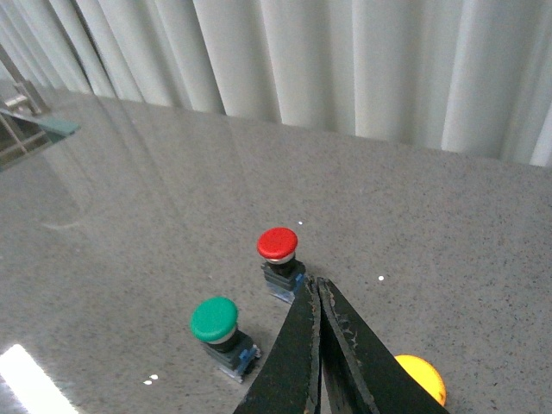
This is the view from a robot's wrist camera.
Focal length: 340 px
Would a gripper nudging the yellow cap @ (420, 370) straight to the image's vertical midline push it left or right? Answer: Left
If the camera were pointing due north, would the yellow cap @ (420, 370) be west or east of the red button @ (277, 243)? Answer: East
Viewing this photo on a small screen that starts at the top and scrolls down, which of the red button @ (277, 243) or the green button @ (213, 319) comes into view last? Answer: The green button
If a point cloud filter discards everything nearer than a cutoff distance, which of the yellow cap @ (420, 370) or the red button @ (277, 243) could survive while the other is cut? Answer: The red button
